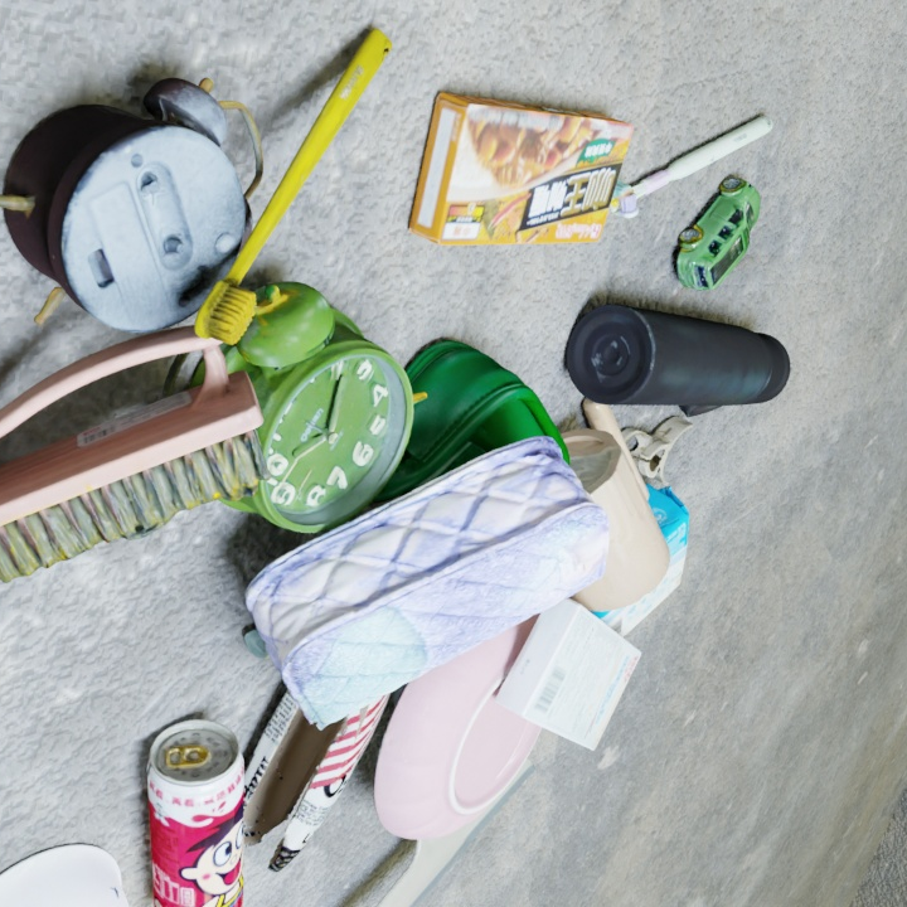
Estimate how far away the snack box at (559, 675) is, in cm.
82.6
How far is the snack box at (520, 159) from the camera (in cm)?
65.7
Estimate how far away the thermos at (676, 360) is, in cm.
86.6
